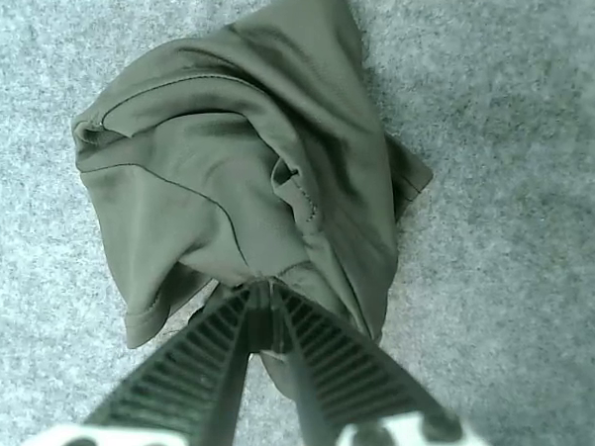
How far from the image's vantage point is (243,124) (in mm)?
205

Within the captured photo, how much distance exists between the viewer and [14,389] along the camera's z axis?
28.0 centimetres

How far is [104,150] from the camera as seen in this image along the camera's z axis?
23.0 centimetres

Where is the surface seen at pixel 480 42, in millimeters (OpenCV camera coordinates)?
(93, -92, 227)

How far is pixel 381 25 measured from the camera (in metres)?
0.23

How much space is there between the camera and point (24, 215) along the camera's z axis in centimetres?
26.1

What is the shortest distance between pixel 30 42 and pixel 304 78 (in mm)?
158

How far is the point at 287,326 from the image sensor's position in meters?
0.11

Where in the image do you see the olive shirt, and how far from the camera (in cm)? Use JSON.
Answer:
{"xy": [230, 178], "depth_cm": 19.9}

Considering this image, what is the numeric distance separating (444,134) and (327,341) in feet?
0.55

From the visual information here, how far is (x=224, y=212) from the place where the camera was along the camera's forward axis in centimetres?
20.0

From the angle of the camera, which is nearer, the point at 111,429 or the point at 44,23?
the point at 111,429

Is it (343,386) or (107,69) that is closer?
(343,386)

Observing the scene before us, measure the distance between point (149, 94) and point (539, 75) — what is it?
0.631 ft

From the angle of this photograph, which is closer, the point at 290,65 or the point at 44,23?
the point at 290,65

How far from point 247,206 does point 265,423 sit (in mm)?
148

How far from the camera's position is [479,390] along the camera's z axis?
0.26 metres

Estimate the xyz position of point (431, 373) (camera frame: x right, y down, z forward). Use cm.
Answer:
(7.6, 8.5, 25.6)
